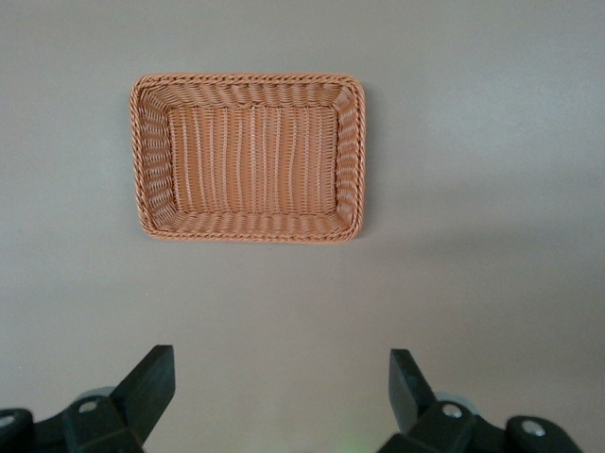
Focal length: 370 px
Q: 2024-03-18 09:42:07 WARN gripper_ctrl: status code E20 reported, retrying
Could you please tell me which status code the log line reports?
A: E20
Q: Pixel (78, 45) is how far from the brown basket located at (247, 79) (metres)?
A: Around 0.295 m, point to point.
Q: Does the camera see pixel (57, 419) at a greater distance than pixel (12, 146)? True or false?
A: false
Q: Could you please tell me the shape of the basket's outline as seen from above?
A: Rectangle with rounded corners
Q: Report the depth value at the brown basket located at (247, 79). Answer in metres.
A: The camera is 0.526 m from the brown basket located at (247, 79).
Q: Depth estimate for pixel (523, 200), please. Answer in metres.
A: I'd estimate 0.594 m.
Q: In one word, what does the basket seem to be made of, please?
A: Wicker
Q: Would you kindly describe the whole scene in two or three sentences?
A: An empty, orange-brown woven basket sits on a plain, light grey surface, seen from above. Two black gripper fingers reach in from the bottom left and bottom right. Nothing else is on the visible part of the surface.
